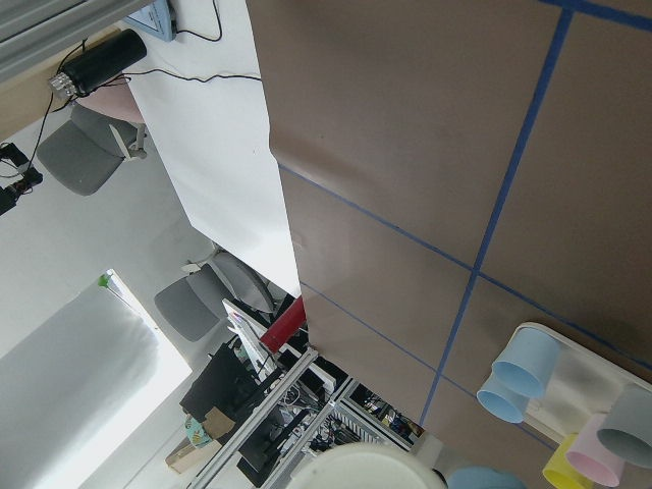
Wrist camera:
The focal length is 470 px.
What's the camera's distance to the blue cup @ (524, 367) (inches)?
Around 25 in

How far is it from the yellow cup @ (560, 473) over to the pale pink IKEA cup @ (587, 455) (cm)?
Around 10 cm

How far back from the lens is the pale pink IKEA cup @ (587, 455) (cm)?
Around 69 cm

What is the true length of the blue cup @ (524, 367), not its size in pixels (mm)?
Around 97 mm

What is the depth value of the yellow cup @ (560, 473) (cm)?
Around 77 cm

